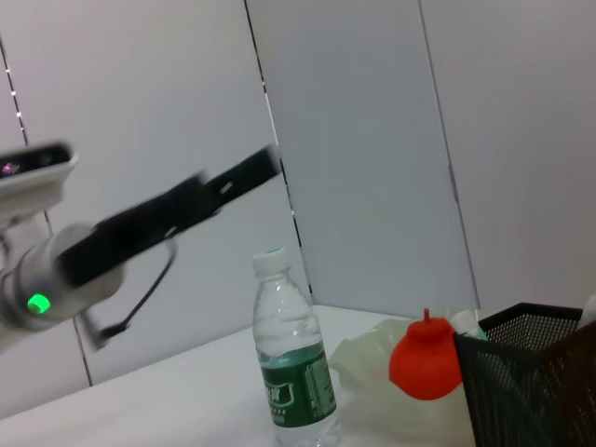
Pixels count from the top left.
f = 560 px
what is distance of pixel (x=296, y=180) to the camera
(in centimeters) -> Roughly 100.6 cm
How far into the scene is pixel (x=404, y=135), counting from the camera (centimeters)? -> Roughly 75.0 cm
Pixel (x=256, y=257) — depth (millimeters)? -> Roughly 496 mm
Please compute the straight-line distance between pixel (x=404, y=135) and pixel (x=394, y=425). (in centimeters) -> Roughly 38.6 cm
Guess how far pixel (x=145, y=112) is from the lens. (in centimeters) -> Roughly 91.1 cm
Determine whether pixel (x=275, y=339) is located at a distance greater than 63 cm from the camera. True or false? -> False
